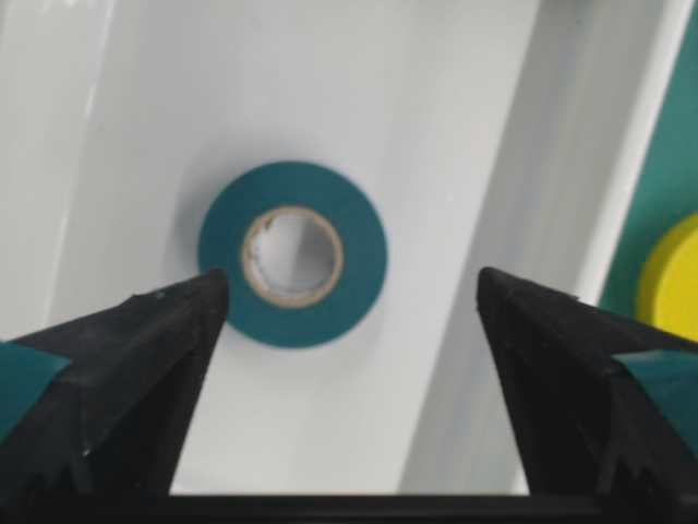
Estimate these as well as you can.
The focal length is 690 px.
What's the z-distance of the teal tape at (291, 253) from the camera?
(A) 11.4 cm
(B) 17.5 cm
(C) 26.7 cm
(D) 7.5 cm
C
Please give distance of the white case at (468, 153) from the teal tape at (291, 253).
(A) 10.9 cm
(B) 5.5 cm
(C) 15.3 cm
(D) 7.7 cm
D
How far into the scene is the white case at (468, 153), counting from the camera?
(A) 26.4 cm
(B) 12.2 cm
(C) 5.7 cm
A
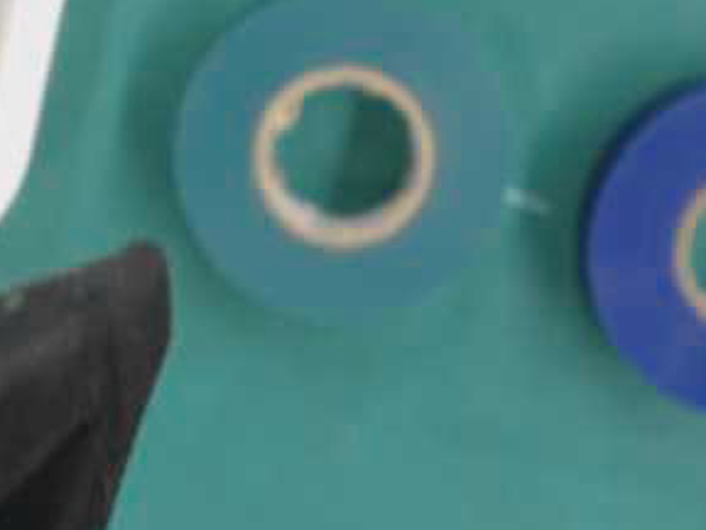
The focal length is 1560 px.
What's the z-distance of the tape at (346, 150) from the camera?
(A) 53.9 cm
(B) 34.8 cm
B
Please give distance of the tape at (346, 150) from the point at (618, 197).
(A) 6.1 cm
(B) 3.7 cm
A
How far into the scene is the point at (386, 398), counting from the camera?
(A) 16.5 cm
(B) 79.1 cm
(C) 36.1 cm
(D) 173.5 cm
C
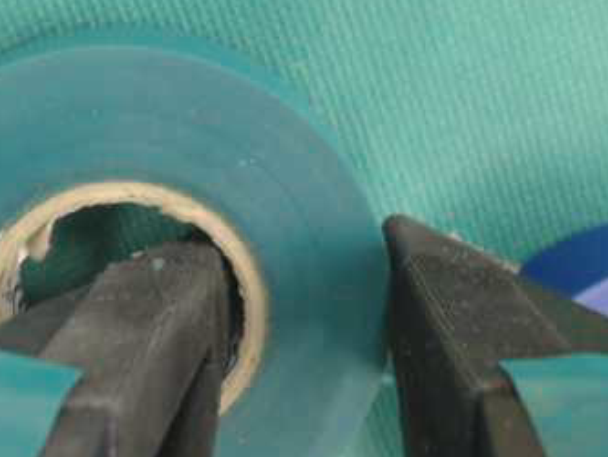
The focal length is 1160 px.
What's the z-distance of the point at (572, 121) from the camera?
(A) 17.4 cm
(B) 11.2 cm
A
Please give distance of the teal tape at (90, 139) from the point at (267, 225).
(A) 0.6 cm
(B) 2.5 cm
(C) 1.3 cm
B
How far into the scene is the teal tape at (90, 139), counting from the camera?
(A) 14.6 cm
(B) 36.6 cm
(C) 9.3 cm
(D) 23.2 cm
A
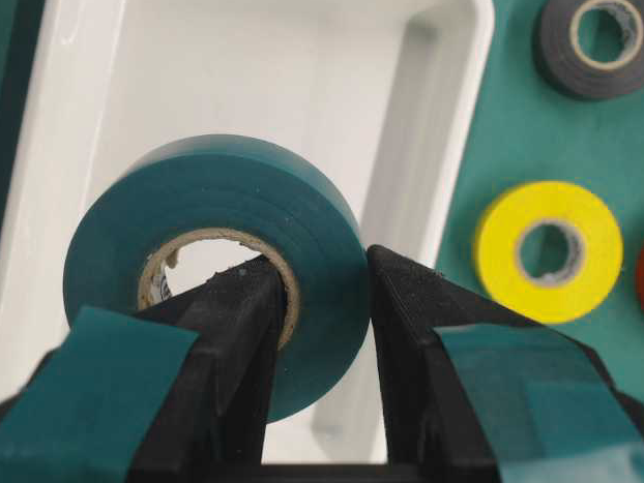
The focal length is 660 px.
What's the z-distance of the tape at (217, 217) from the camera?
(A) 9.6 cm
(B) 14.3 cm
B
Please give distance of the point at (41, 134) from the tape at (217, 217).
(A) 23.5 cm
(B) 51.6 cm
A
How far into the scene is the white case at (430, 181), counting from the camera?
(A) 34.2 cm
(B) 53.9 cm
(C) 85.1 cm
A
